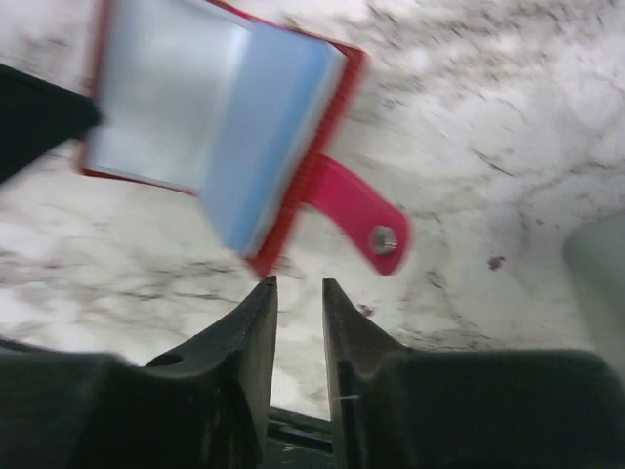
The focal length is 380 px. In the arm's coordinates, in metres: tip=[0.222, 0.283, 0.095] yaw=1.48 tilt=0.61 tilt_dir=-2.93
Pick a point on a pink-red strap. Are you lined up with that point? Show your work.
Pink-red strap: at (353, 206)
Spot straight below the gripper: (333, 233)
Error right in the picture ~ 0.019 m
Error up in the picture ~ 0.031 m
Picture right, in the arm's axes = (cos(yaw), sin(yaw)) = (cos(1.48), sin(1.48)) = (0.091, 0.996)
Picture up, in the arm's axes = (-sin(yaw), cos(yaw)) = (-0.996, 0.091)
Move = error right * picture right + error up * picture up = 0.019 * (0.091, 0.996) + 0.031 * (-0.996, 0.091) = (-0.029, 0.022) m
Goal = tip + move = (0.222, 0.283) + (-0.029, 0.022) = (0.193, 0.305) m
Distance to move = sqrt((-0.029)**2 + 0.022**2) = 0.036 m
Lined up (within 0.02 m)? 0.036 >= 0.02, so no
